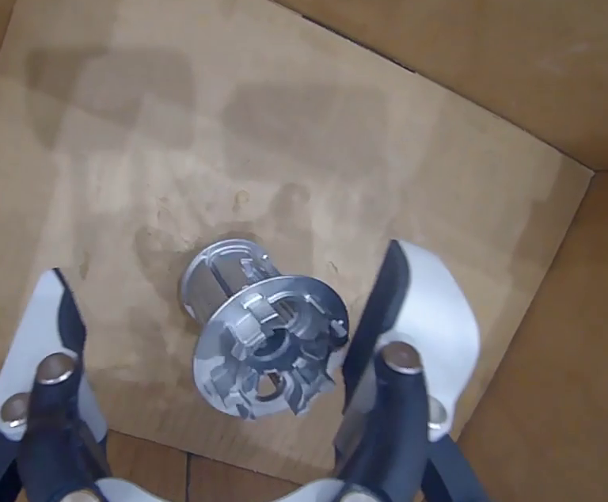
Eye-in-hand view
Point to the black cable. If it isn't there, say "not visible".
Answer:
not visible
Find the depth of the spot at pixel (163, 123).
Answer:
0.173 m.
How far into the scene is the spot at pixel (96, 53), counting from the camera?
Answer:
0.158 m.
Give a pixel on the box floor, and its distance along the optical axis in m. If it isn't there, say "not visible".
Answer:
(232, 85), 0.177 m
